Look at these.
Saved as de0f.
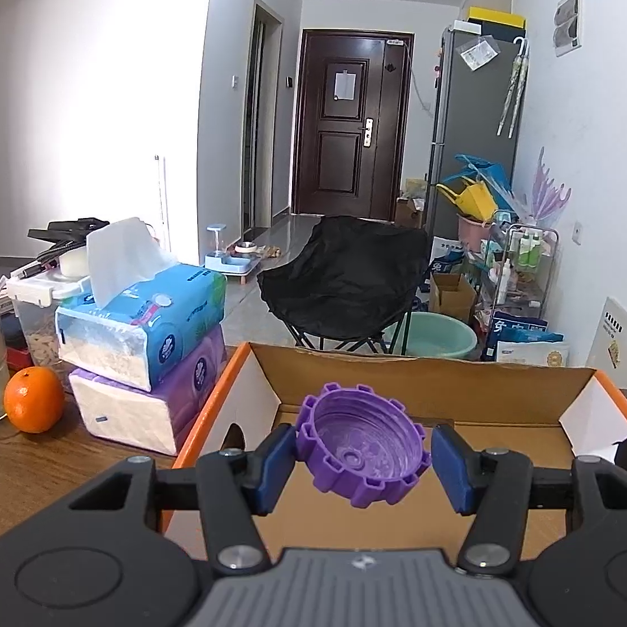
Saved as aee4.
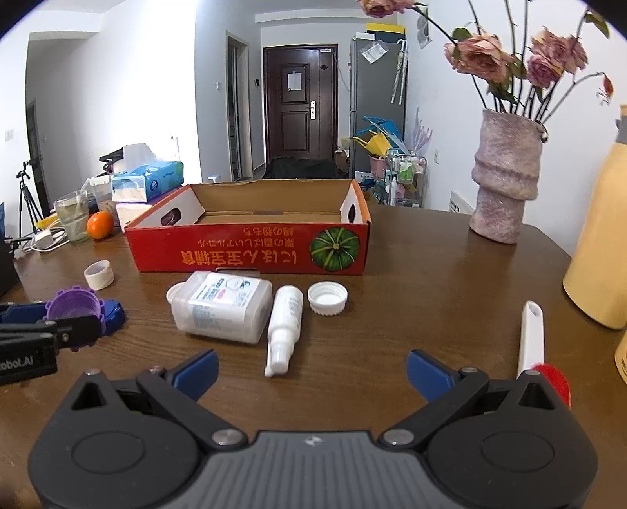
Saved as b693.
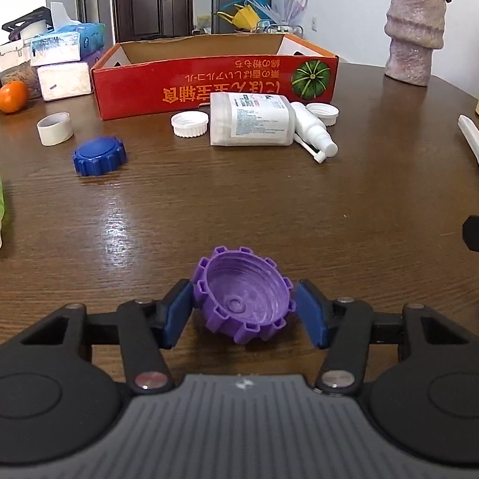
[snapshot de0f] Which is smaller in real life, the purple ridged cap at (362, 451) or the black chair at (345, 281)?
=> The purple ridged cap
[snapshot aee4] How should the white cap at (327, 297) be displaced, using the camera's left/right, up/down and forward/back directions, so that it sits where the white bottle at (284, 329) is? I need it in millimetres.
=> Left: 40 mm, down: 24 mm, back: 56 mm
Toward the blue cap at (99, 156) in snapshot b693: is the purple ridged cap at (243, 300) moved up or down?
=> Up
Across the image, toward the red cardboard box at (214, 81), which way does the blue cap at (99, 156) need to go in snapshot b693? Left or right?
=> Right
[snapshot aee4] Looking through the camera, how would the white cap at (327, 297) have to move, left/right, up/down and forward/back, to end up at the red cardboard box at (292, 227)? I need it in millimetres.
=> Left: 38 mm, up: 79 mm, forward: 25 mm
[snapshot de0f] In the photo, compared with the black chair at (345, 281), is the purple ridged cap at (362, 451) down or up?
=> Down
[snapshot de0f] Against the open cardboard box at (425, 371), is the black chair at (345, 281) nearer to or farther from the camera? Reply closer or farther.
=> Farther
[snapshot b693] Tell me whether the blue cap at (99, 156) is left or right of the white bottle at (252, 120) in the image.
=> Left
